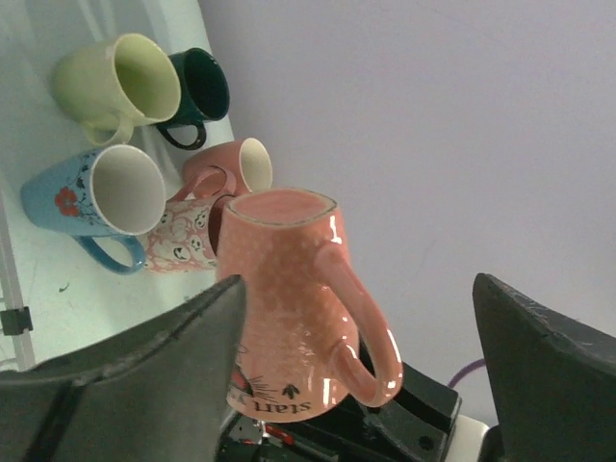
After exchanging the two side halves of this picture, would the left half contain the smooth pale green mug near (115,81)? Answer in JSON. -> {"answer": "no"}
If the smooth pale green mug near (115,81) were nudged slightly to the left in the image, would the gap between it and the speckled pink mug near (282,236) in the photo shrink? Answer in JSON. -> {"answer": "no"}
If y grows downward from the top of the photo, does the speckled pink mug near (282,236) have a smaller y than the smooth pale green mug near (115,81)? Answer in JSON. -> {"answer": "no"}
